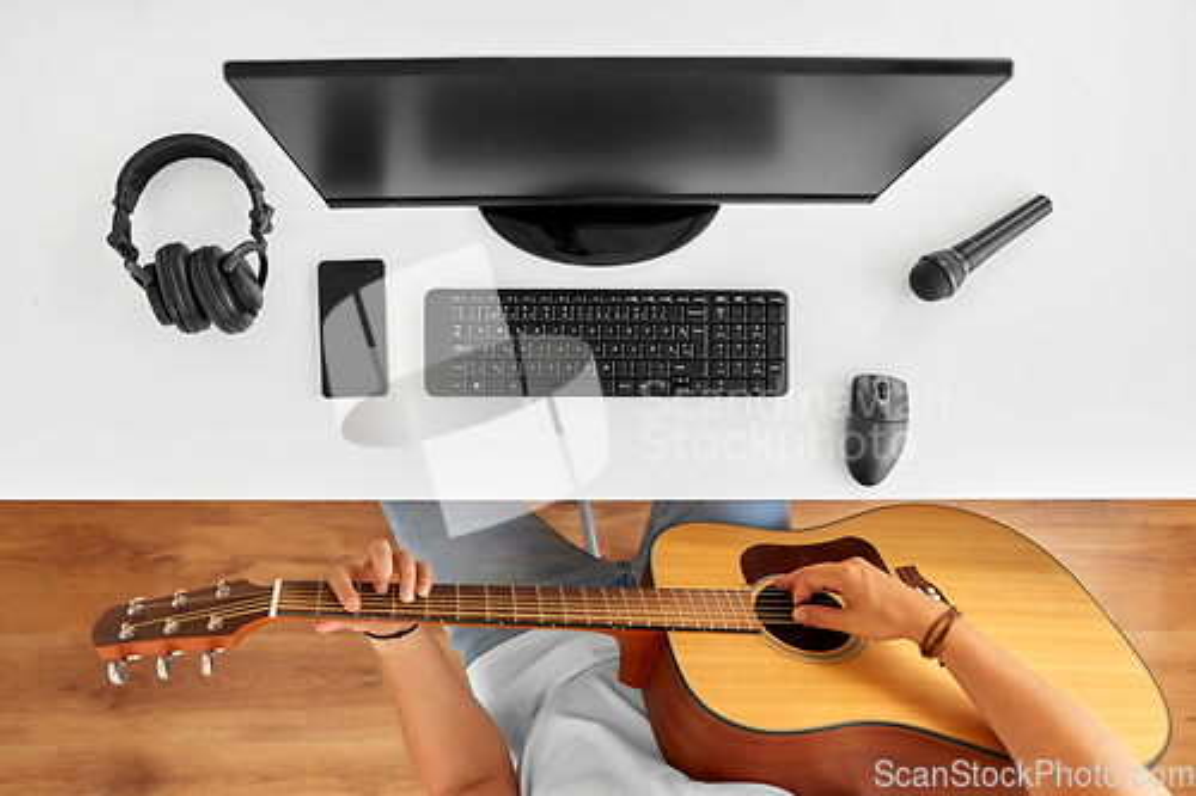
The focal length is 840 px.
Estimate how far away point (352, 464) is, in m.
0.830
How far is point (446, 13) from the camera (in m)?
0.780
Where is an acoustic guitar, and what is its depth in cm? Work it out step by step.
Position in the image: (754, 651)
Endpoints: (104, 622), (1146, 670)
Apparent size = √((1146 − 104)² + (670 − 622)²) = 1043 px
Real size ≈ 104.9 cm
Distance = focal length × real size ÷ apparent size = 840 × 104.9 ÷ 1043 = 84.5 cm
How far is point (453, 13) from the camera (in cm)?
78.0
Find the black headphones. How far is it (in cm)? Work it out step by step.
Position in the image: (199, 268)
Endpoints: (159, 139), (226, 333)
Apparent size = √((226 − 159)² + (333 − 139)²) = 205 px
Real size ≈ 18.3 cm
Distance = focal length × real size ÷ apparent size = 840 × 18.3 ÷ 205 = 75.0 cm
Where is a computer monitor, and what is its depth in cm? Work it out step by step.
Position in the image: (613, 137)
Endpoints: (276, 137), (1008, 72)
Apparent size = √((1008 − 276)² + (137 − 72)²) = 735 px
Real size ≈ 53.8 cm
Distance = focal length × real size ÷ apparent size = 840 × 53.8 ÷ 735 = 61.5 cm
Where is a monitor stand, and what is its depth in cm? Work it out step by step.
Position in the image: (599, 230)
Endpoints: (496, 230), (709, 223)
Apparent size = √((709 − 496)² + (230 − 223)²) = 213 px
Real size ≈ 20.7 cm
Distance = focal length × real size ÷ apparent size = 840 × 20.7 ÷ 213 = 81.6 cm
